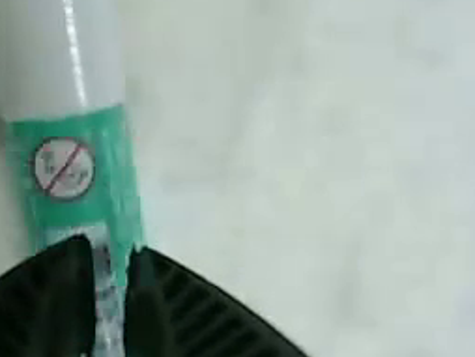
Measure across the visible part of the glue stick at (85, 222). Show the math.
Physical span ≈ 2.0 cm
Endpoints: (30, 232), (140, 213)
Apparent span = √((140 − 30)² + (232 − 213)²) = 112 px
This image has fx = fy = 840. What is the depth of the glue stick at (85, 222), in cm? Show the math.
Depth = focal length × physical span ÷ apparent span = 840 × 2.0 ÷ 112 = 15.0 cm
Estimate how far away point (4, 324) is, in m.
0.115
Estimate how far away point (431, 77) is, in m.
0.156
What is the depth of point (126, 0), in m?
0.152
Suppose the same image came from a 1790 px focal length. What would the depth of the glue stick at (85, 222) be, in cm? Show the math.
Depth = focal length × physical span ÷ apparent span = 1790 × 2.0 ÷ 112 = 32.0 cm
